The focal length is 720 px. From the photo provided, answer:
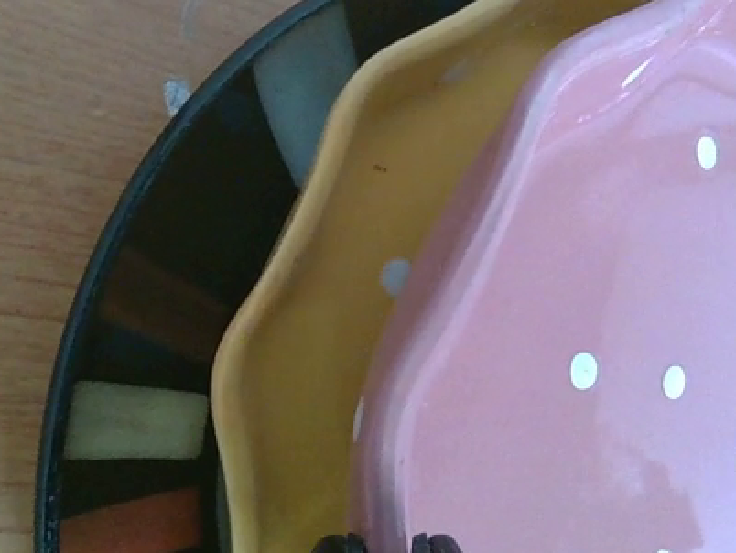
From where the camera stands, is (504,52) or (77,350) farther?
(504,52)

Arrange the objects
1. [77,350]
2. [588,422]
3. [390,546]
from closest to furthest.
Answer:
1. [390,546]
2. [77,350]
3. [588,422]

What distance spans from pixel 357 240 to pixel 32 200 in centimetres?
5.8

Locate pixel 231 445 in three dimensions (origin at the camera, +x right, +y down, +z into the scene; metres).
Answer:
(-0.021, 0.026, 0.109)

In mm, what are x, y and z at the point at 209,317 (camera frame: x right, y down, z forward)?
(-27, 7, 124)

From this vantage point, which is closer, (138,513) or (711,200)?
(138,513)

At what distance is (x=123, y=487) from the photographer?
0.113m

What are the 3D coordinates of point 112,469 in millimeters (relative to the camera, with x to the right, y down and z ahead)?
(-40, 30, 111)

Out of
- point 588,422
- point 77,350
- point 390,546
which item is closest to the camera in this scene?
point 390,546

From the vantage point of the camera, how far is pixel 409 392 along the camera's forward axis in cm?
8.9

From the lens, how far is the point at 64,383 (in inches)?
4.11

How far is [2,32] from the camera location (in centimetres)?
12.6

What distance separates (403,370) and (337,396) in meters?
0.040

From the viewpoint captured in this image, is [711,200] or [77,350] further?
[711,200]

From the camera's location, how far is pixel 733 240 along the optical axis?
15.1 cm

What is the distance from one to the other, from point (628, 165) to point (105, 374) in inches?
3.99

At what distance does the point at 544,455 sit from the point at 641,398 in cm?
2.6

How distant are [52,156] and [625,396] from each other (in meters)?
0.114

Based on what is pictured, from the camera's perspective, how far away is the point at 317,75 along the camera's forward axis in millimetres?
131

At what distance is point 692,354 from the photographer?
0.143 metres

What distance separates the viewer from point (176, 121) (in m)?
0.115

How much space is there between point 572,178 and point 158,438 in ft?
0.281

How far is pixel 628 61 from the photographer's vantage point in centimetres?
12.3
